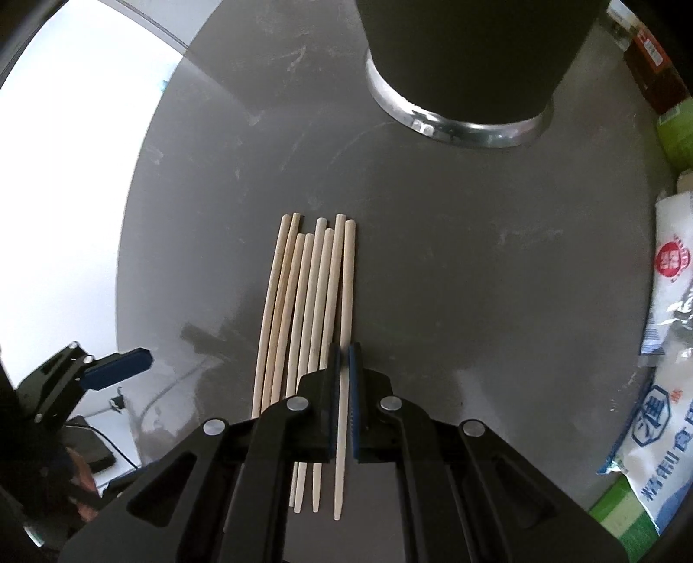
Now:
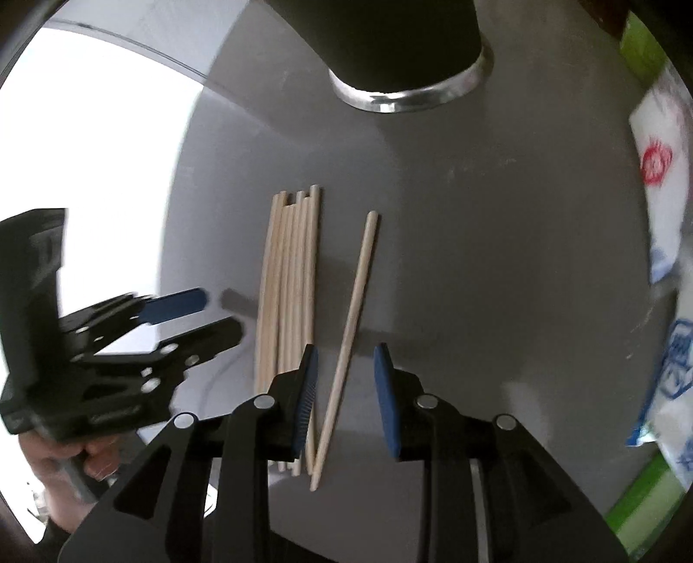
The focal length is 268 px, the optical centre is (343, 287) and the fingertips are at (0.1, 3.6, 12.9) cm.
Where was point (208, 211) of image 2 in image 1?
[184, 216]
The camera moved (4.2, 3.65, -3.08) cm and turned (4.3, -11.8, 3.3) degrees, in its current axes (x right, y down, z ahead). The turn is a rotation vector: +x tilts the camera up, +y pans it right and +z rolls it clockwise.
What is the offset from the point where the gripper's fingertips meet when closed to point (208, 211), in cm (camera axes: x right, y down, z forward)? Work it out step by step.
In image 1: (184, 216)
Lens distortion: noticeable, but triangulation still works here
Without the rotation = (184, 216) rotated by (-4.3, 11.8, -3.3) degrees = (250, 249)
Shift in x = 250 - 208 = 42 px
Pixels from centre = 250 - 343 = -93 px
Depth = (focal length × move right - pixels from centre × move ahead) / shift = (268 × 4.2 - (-93) × (-3.08)) / 42 = (1125.6 - 286.44) / 42 = 839.16 / 42 = 20.0 cm
Right of the camera ≈ -11.5 cm
Down from the camera ≈ -6.5 cm
From the fingertips = (right, down, depth) - fingertips = (-11.5, -6.5, 20.0) - (0.1, 3.6, 12.9) = (-11.6, -10.1, 7.1) cm
Between the fingers? no
